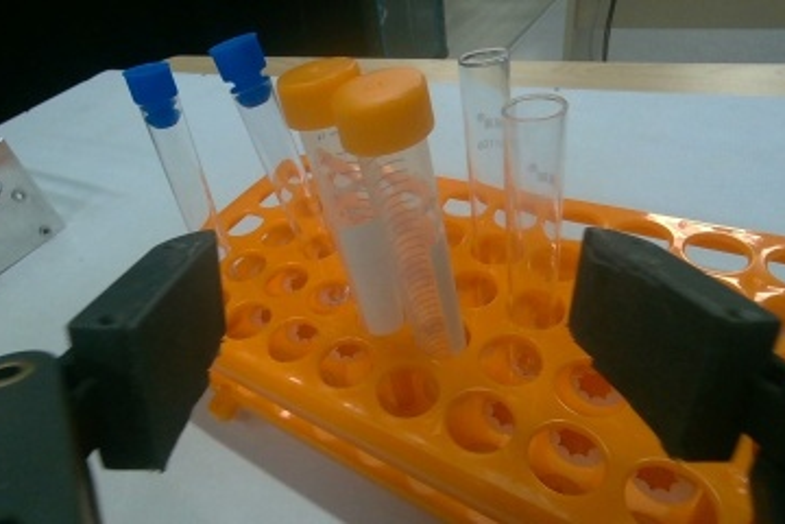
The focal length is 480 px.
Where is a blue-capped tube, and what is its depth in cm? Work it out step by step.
Position in the image: (151, 81)
Edges: (163, 165), (195, 152)
Span in the image = sqrt((195 - 163)^2 + (165 - 152)^2) = 35 px
True span ≈ 1.3 cm
Distance = focal length * true span / span in the image = 480 * 1.3 / 35 = 17.8 cm
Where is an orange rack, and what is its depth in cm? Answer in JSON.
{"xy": [493, 431], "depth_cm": 13.0}
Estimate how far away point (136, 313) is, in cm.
6.8
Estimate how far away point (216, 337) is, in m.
0.09
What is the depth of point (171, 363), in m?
0.07
